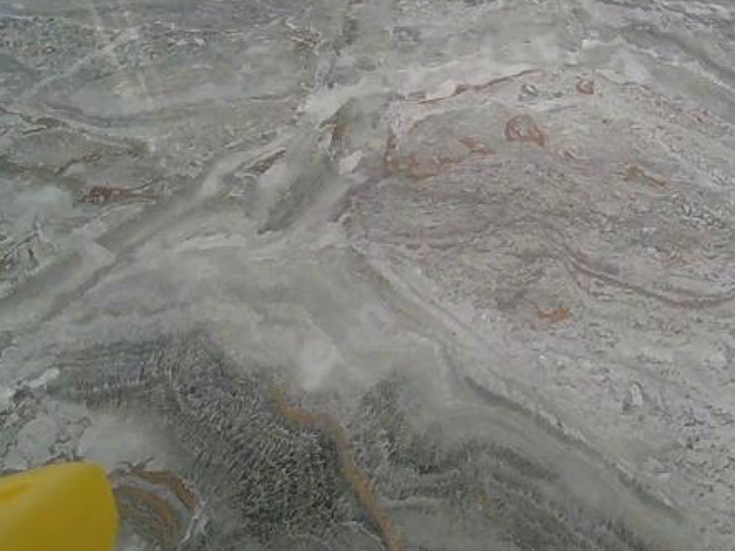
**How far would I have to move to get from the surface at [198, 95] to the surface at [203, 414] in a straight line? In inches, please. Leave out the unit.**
5.2

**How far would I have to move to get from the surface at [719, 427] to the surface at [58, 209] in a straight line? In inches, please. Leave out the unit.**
8.2

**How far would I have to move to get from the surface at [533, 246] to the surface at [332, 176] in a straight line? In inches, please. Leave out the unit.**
2.8

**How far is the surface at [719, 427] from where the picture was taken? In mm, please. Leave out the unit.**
154

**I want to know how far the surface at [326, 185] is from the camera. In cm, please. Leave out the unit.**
21.6

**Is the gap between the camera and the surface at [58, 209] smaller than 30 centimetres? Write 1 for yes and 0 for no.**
1

